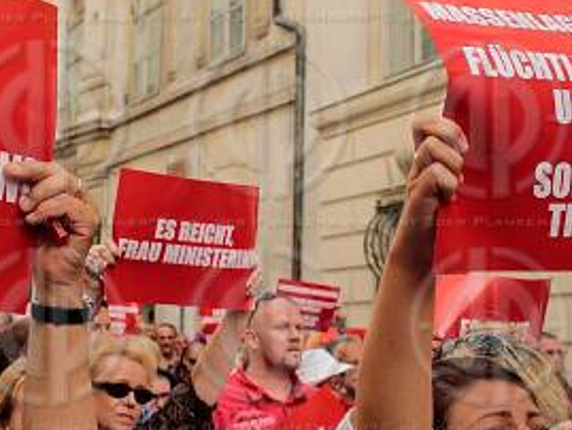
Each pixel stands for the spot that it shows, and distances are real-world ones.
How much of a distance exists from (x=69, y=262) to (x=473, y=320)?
3.47 metres

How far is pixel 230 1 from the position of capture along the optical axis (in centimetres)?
1543

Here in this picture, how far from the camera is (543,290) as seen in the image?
5.19 m

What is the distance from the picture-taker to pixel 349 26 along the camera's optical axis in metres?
12.6

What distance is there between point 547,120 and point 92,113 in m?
18.3

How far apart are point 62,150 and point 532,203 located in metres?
19.6

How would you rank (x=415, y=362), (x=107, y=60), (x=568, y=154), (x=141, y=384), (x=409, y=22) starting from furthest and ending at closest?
1. (x=107, y=60)
2. (x=409, y=22)
3. (x=141, y=384)
4. (x=568, y=154)
5. (x=415, y=362)

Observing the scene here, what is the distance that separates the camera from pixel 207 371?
4.01m

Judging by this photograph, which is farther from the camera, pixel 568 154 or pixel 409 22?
pixel 409 22

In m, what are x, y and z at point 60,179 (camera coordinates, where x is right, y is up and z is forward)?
(-0.34, 0.05, 1.83)

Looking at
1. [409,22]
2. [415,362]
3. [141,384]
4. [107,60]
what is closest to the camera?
[415,362]

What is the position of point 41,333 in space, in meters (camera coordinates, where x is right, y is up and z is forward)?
(-0.35, -0.17, 1.73)

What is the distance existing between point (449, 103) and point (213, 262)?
3.14 m

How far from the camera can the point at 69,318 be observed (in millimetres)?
1743

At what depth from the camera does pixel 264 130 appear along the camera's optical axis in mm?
14300

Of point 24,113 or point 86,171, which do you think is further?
point 86,171

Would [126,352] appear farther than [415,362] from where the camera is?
Yes

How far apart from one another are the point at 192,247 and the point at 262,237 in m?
8.52

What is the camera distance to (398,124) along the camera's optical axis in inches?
444

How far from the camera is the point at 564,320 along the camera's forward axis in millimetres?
9037

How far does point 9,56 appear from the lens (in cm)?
185

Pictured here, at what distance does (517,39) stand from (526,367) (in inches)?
22.1

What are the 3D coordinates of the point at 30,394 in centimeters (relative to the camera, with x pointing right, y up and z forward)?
(-37, -26, 173)
